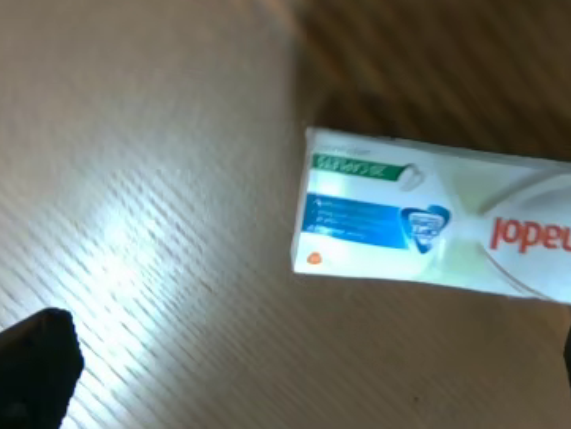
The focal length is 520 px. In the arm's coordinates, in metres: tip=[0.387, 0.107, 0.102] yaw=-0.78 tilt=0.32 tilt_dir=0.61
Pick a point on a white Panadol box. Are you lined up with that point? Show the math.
White Panadol box: at (435, 214)
Spot straight below the gripper: (293, 210)
Gap right in the picture ≈ 0.050 m
Gap up in the picture ≈ 0.001 m
Picture right, in the arm's axes = (cos(yaw), sin(yaw)) = (cos(-0.78), sin(-0.78)) = (0.711, -0.703)
Picture up, in the arm's axes = (-sin(yaw), cos(yaw)) = (0.703, 0.711)
Move = gap right × picture right + gap up × picture up = 0.050 × (0.711, -0.703) + 0.001 × (0.703, 0.711) = (0.036, -0.034) m
New position = tip + move = (0.387, 0.107) + (0.036, -0.034) = (0.423, 0.073) m
Length of the move = √(0.036² + (-0.034)²) = 0.050 m
Lined up (within 0.02 m)? 0.050 ≥ 0.02, so no
